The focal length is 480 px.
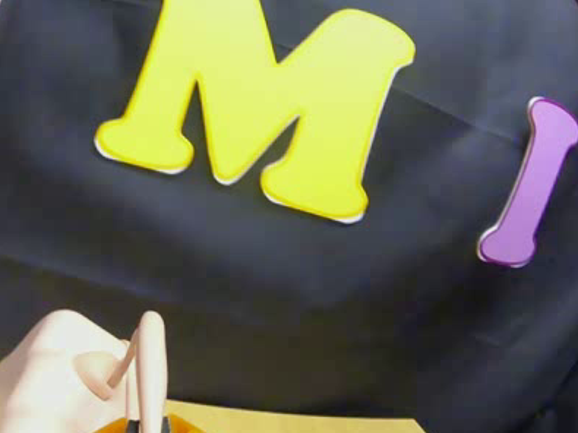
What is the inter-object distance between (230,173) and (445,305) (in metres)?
0.401

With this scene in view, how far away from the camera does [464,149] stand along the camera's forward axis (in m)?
0.599

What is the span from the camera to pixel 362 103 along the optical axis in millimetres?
545

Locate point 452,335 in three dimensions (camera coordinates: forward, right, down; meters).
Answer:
(0.703, 0.277, 0.211)

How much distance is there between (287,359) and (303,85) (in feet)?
1.330

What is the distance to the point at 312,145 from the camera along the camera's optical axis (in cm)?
53.7

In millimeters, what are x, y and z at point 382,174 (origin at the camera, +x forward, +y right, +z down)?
(575, 120, -58)

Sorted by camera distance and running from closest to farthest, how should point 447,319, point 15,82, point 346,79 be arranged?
point 15,82 → point 346,79 → point 447,319

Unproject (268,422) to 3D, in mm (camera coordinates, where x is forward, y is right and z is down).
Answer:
(609, -13, 332)

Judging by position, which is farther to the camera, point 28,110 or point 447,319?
point 447,319

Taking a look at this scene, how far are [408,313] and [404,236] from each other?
0.140 meters

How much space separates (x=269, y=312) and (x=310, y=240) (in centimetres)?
11.6

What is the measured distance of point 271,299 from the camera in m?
0.575

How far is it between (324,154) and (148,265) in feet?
0.830

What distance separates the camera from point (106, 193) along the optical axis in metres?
0.474

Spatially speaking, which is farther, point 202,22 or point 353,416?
point 353,416

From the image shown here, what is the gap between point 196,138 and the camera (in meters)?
0.496

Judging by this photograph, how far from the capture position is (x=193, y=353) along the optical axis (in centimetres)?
56.9

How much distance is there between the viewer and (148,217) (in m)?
0.495

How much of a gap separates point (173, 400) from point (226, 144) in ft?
1.310

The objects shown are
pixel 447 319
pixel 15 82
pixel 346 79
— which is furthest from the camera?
pixel 447 319

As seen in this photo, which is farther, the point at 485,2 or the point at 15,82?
the point at 485,2

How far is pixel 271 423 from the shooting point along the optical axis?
608 mm
